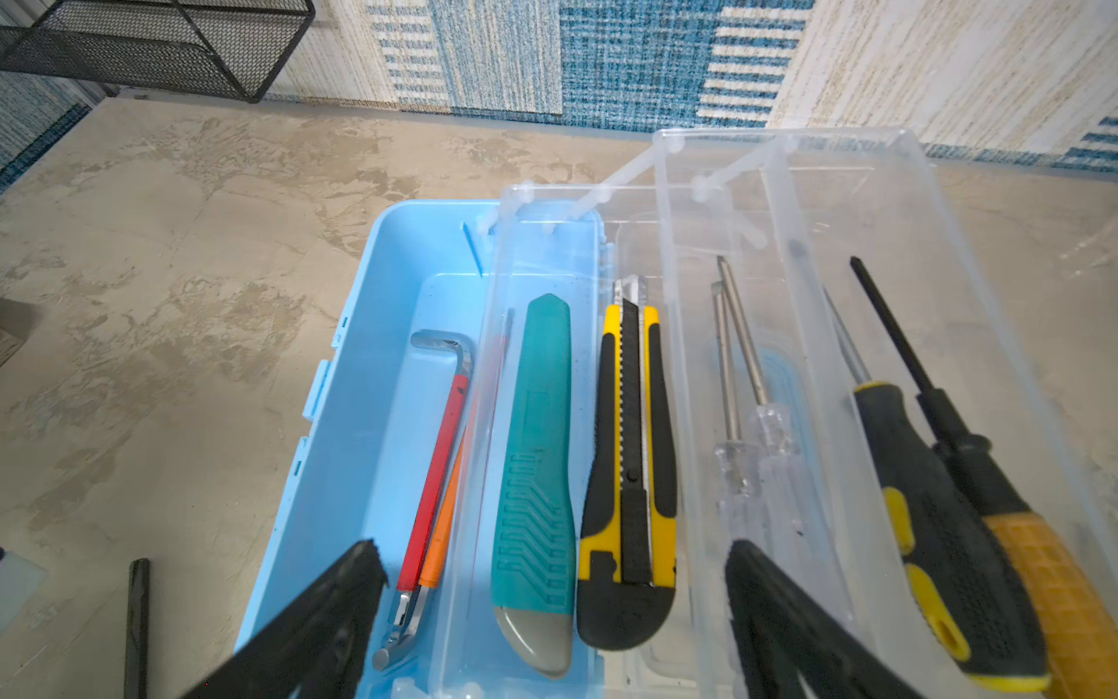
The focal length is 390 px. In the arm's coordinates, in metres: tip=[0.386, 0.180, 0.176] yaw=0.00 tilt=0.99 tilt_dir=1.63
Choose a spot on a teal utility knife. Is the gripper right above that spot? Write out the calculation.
Teal utility knife: pixel (533, 540)
Spot straight below the gripper: (562, 577)
Gap right in the image: about -0.012 m
Gap up in the image: about 0.013 m
Image right, in the arm's axes = (cos(yaw), sin(yaw)) = (cos(0.00), sin(0.00)) = (1.000, 0.000)
Image up, in the arm's axes = (-sin(yaw), cos(yaw)) = (0.000, 1.000)
Move = gap right * image right + gap up * image up = -0.012 * (1.000, 0.000) + 0.013 * (0.000, 1.000) = (-0.012, 0.013) m
Goal = tip + move = (0.386, 0.180) + (-0.012, 0.013) = (0.374, 0.193) m
Distance to move = sqrt((-0.012)^2 + 0.013^2) = 0.018 m
Lined up (within 0.02 m)? 0.018 < 0.02, so yes
